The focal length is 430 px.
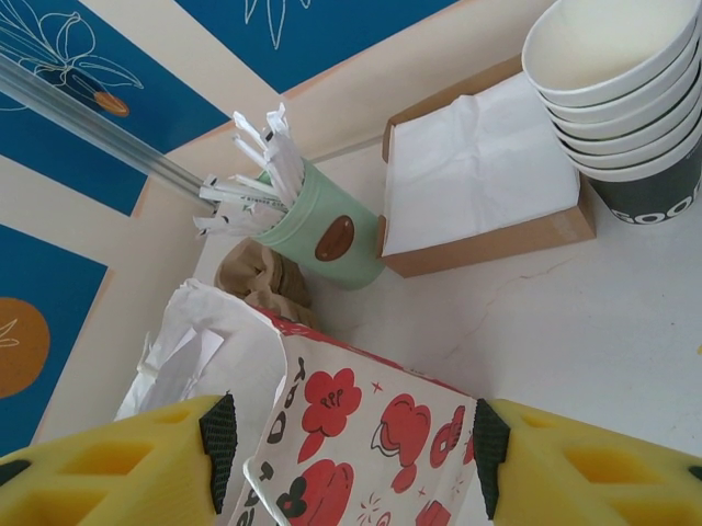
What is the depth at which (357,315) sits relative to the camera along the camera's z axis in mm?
532

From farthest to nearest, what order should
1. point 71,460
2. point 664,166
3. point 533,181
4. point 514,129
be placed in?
1. point 514,129
2. point 533,181
3. point 664,166
4. point 71,460

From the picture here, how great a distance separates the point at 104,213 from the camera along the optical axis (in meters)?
0.823

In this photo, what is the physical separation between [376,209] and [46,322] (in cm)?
60.5

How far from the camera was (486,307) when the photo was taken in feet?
1.394

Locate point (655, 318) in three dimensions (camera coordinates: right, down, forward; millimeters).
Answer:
(237, 43, 330)

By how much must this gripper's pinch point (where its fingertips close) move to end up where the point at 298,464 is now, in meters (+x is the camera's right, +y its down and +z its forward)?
(-0.028, 0.072, 0.131)

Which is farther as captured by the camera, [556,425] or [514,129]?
[514,129]

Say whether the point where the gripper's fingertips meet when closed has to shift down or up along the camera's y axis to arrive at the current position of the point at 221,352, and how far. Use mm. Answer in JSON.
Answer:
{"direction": "down", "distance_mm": 32}

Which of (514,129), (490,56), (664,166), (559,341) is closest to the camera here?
(664,166)

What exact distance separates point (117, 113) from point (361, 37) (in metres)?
0.509

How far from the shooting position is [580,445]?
7.1cm

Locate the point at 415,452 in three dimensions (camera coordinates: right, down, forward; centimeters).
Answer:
(4.5, 12.9, 29.2)

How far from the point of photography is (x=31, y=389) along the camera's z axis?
28.02 inches

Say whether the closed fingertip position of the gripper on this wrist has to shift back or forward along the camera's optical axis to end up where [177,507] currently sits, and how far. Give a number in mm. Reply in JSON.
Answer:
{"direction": "back", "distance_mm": 27}

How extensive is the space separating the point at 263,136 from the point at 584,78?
0.845 ft

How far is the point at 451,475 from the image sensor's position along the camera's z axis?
0.341 m

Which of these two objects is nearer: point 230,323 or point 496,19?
point 230,323

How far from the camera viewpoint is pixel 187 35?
570mm

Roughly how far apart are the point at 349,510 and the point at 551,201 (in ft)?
0.958

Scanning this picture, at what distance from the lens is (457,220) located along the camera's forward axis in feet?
1.414

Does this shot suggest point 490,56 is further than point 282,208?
Yes

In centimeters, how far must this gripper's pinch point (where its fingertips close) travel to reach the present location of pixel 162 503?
4.3

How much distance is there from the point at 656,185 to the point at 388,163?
30.0 centimetres

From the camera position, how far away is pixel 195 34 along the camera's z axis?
1.854ft

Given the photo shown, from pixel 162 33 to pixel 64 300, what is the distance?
0.492m

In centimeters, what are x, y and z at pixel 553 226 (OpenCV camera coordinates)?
(17.8, -3.2, 37.4)
